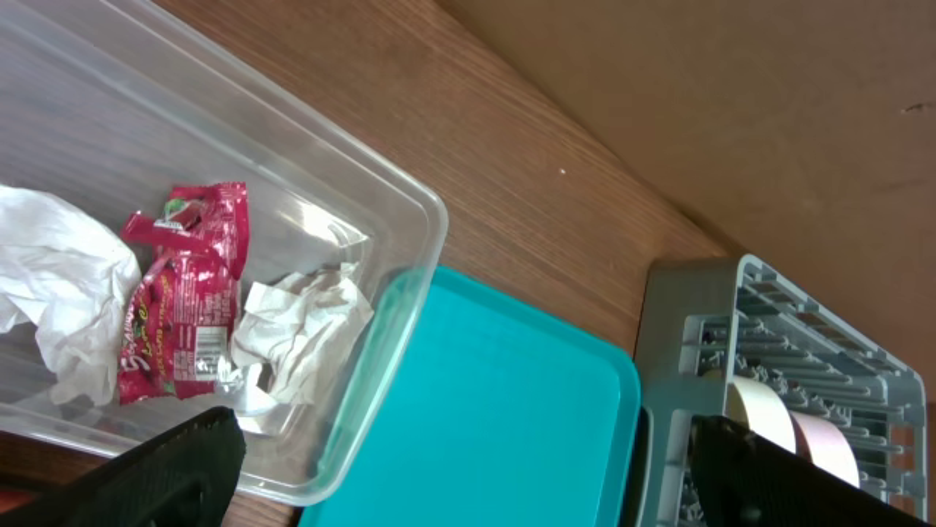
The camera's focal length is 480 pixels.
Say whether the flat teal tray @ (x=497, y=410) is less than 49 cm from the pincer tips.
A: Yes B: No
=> A
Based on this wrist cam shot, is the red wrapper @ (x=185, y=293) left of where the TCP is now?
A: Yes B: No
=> A
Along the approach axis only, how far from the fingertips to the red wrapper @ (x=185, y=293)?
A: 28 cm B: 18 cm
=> B
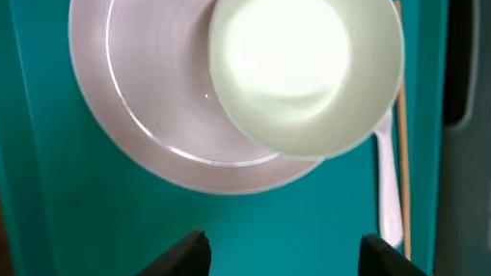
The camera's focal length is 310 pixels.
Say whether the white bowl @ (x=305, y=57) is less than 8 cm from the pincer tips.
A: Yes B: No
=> B
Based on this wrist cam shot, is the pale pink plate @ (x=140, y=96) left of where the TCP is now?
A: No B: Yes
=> B
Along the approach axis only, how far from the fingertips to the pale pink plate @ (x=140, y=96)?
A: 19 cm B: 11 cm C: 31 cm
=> B
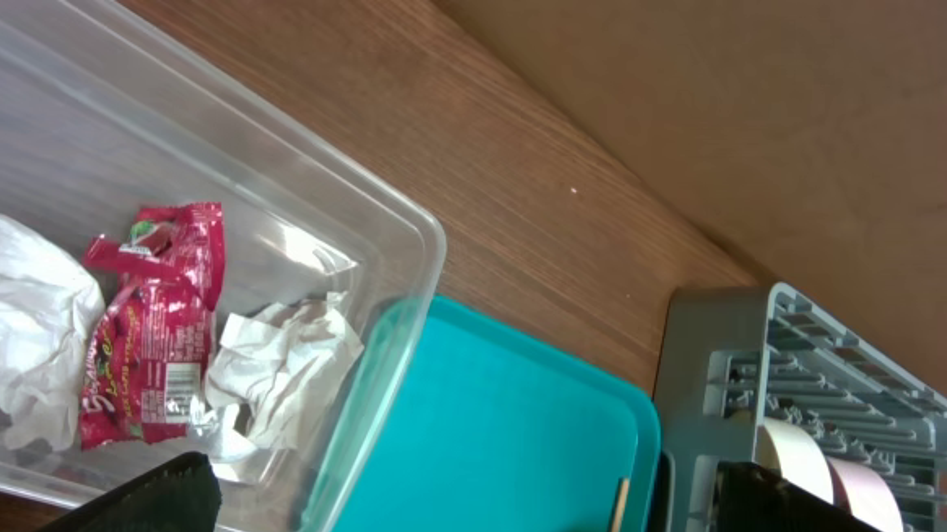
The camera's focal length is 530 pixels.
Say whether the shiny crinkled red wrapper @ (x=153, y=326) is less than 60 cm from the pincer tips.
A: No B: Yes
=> B
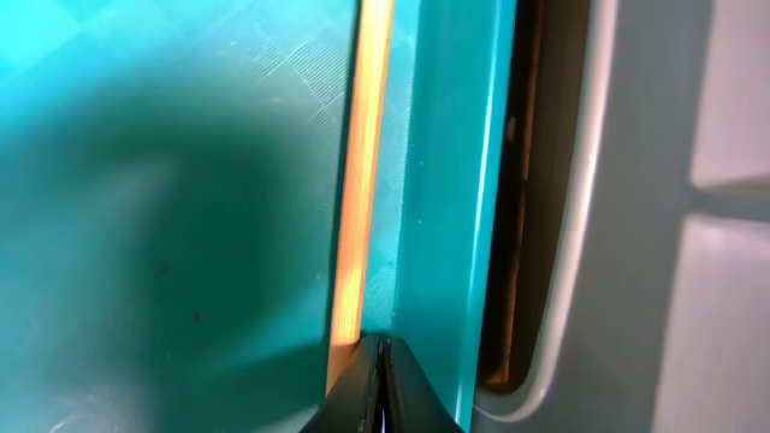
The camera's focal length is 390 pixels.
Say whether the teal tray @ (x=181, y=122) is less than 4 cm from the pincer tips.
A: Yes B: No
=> B
